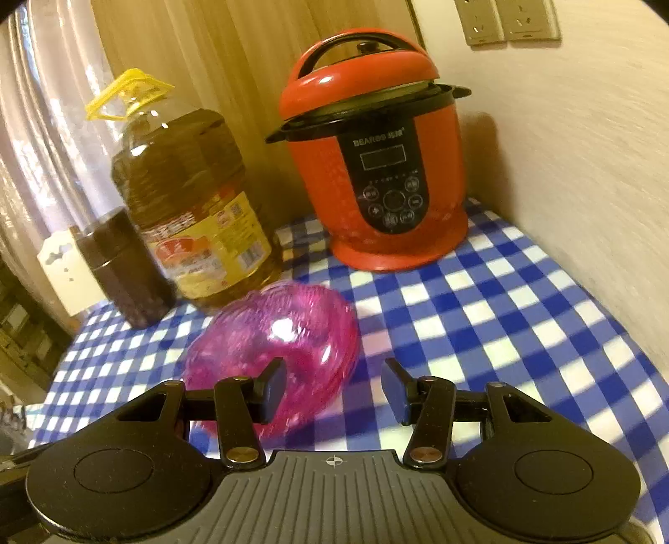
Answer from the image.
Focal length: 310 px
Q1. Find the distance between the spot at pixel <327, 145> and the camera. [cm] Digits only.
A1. 29

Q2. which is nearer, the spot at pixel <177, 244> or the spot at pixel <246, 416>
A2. spot at pixel <246, 416>

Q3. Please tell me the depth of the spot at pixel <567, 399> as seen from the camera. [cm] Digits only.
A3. 19

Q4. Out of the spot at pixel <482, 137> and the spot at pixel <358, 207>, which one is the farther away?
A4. spot at pixel <482, 137>

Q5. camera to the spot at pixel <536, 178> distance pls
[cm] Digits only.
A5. 30

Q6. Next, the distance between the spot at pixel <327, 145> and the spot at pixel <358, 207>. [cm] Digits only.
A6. 7

